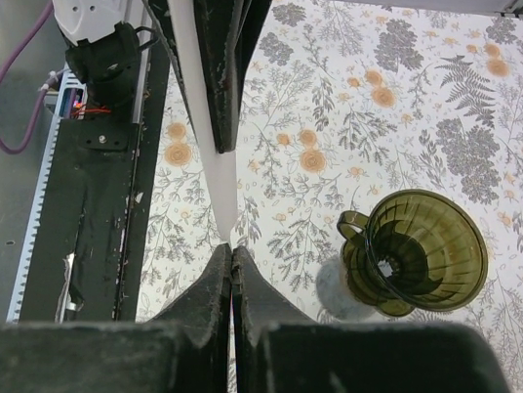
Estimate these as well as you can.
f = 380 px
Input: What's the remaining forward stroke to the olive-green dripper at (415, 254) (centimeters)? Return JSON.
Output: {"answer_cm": 11.9}
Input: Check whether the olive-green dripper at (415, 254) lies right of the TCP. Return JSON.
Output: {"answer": true}
